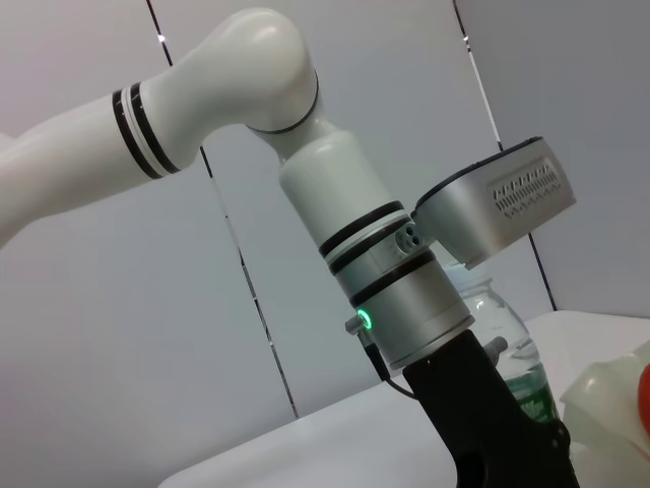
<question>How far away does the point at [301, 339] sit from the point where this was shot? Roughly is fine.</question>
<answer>83 cm</answer>
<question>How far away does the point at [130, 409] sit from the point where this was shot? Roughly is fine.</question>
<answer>78 cm</answer>
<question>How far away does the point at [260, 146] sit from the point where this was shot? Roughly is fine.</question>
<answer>81 cm</answer>
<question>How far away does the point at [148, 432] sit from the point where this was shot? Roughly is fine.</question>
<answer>79 cm</answer>
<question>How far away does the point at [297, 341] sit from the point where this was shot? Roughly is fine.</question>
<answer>83 cm</answer>
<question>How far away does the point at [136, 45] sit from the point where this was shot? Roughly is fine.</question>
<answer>78 cm</answer>
